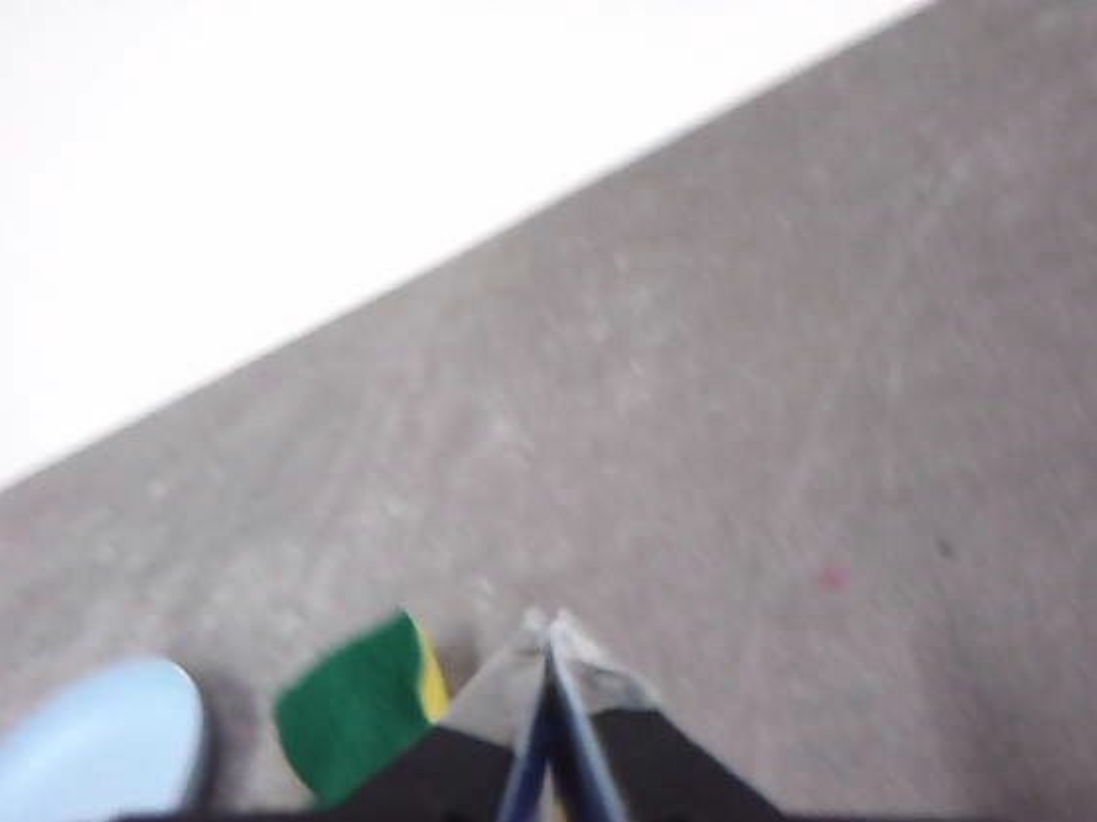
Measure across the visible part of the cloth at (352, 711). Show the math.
Real size ≈ 6.8 cm
Edge pixels: (288, 762), (432, 649)
Size in pixels = √((432 - 288)² + (762 - 649)²) = 183 px
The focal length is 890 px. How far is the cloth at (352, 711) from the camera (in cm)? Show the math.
Depth = focal length · real size / size in pixels = 890 · 6.8 / 183 = 33.1 cm
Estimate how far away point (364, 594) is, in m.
0.45
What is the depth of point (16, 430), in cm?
95.9
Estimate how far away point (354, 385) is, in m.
0.69
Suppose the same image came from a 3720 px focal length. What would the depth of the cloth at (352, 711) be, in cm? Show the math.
Depth = focal length · real size / size in pixels = 3720 · 6.8 / 183 = 138.2 cm
